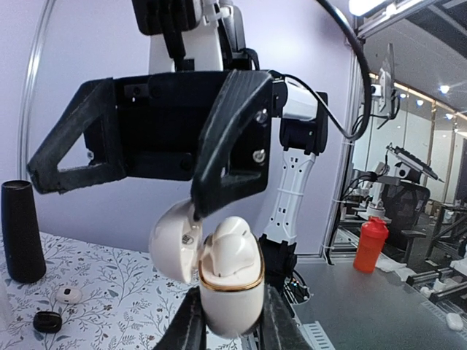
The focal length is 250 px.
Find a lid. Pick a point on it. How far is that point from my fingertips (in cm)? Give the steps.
Where the fingertips would meet: pixel (232, 297), depth ~ 9.4 cm
Lid: pixel (176, 236), depth ~ 7.3 cm
Forward = object depth - fingertip depth = 7.3 - 9.4 = -2.1 cm
Right of the fingertips ~ -1.7 cm
Down from the fingertips ~ -3.2 cm
Straight-line distance = sqrt(forward**2 + right**2 + down**2) = sqrt((-2.1)**2 + (-1.7)**2 + (-3.2)**2) = 4.2 cm
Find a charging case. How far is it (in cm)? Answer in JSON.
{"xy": [229, 262], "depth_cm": 7.1}
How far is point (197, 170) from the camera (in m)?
0.075
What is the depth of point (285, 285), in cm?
55.3
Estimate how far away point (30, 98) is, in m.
0.594
